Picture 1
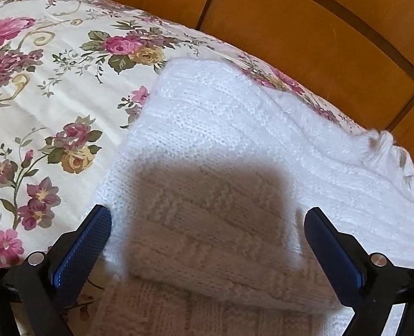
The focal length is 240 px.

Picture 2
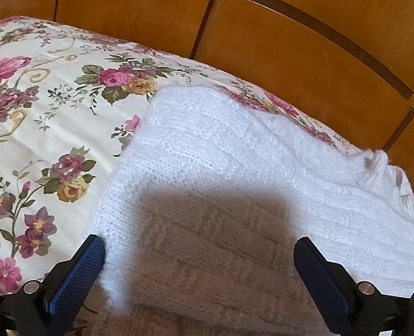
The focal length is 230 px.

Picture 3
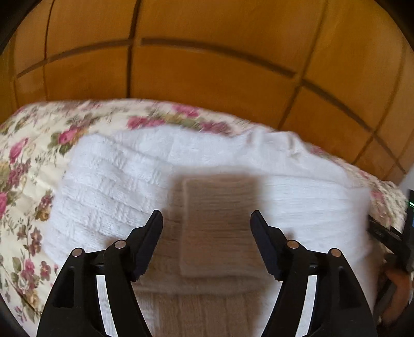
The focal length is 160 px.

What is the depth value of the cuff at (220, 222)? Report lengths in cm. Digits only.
12.7
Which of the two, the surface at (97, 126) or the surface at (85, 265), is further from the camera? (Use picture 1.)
surface at (97, 126)
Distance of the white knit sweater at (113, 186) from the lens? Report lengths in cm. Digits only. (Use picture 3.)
11.9
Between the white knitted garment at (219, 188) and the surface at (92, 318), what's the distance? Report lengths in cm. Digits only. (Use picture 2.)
9.1
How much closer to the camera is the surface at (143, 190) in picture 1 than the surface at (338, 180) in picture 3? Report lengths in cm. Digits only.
10.5
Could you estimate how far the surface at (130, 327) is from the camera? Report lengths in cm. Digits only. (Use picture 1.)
7.9
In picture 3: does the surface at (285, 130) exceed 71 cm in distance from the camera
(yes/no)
No
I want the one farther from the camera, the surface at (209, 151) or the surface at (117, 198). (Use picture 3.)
surface at (209, 151)
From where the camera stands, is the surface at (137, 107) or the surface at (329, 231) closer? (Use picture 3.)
surface at (329, 231)
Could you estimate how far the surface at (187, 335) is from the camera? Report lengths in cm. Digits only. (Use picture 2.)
8.2
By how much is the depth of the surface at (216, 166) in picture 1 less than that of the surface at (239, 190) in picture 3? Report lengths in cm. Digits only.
2.5
